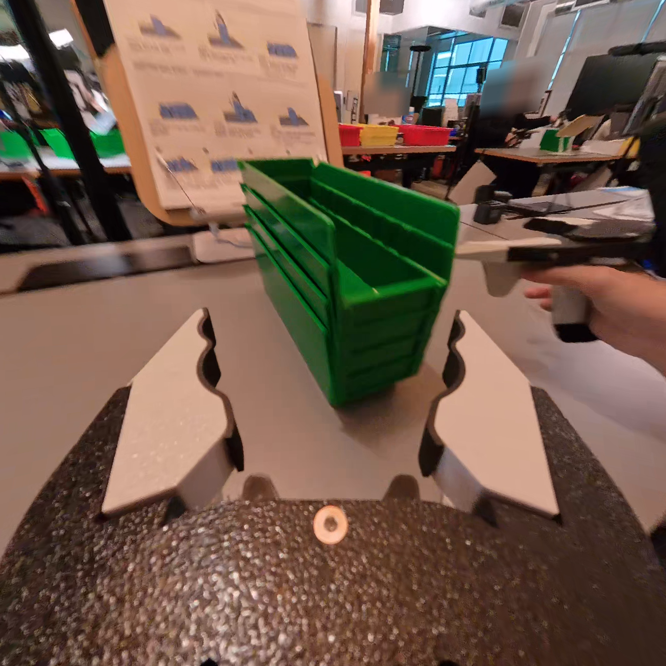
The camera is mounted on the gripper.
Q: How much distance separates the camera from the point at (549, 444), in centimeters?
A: Close to 6.8cm.
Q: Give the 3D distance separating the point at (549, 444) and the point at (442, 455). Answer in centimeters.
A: About 2.7cm.
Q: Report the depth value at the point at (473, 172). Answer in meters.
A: The point at (473, 172) sits about 3.046m away.
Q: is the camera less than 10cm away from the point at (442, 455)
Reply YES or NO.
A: YES.
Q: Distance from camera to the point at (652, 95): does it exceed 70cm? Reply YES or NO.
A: YES.
